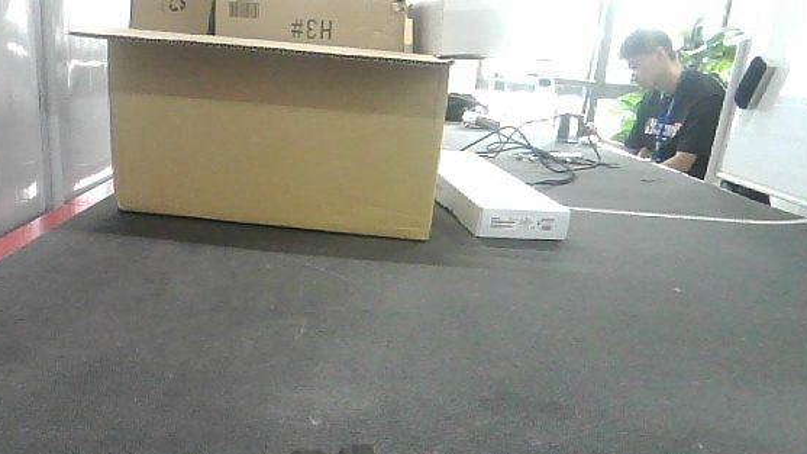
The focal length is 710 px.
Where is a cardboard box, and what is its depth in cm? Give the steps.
Position in the image: (236, 129)
Edge pixels: (111, 117), (440, 149)
Apparent size = √((440 − 111)² + (149 − 117)²) = 331 px
Real size ≈ 45.4 cm
Distance from the camera = focal length × real size ÷ apparent size = 710 × 45.4 ÷ 331 = 97.4 cm
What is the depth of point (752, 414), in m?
0.57
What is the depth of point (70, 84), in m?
1.14
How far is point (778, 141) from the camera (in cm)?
154.7
